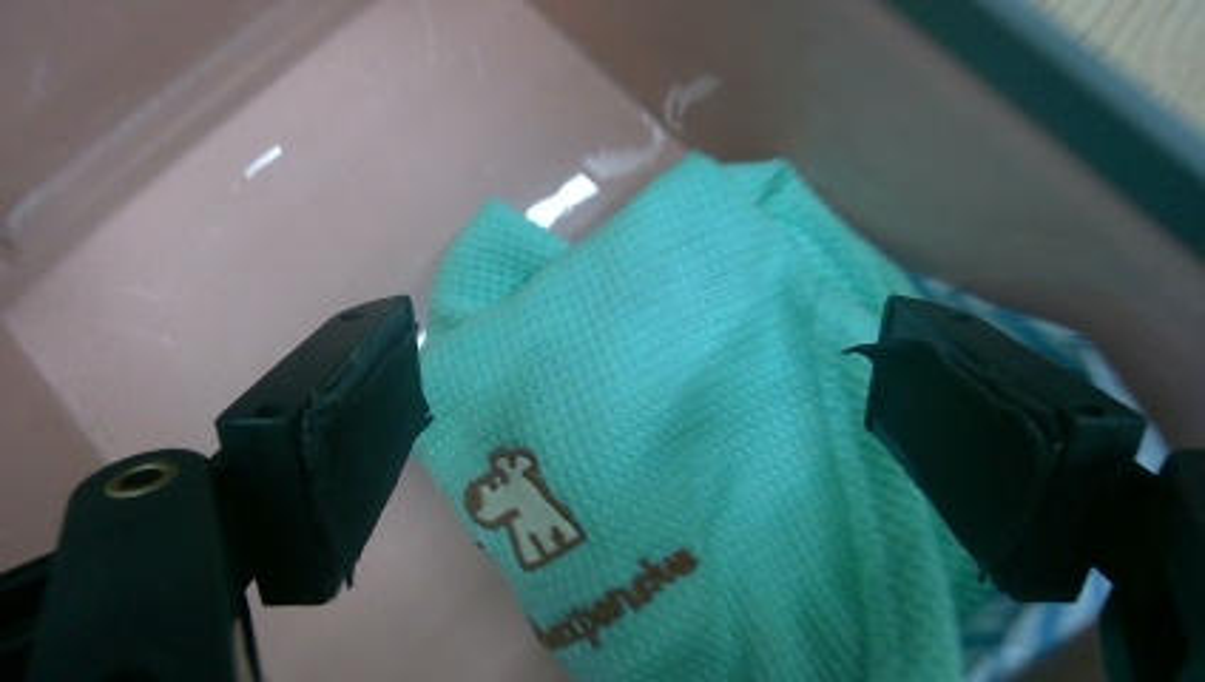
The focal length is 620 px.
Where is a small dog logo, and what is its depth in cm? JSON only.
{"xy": [532, 510], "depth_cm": 12.2}
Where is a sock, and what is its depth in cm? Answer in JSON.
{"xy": [669, 385], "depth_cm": 12.5}
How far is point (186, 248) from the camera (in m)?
0.179
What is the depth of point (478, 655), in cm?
15.5
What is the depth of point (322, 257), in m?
0.177
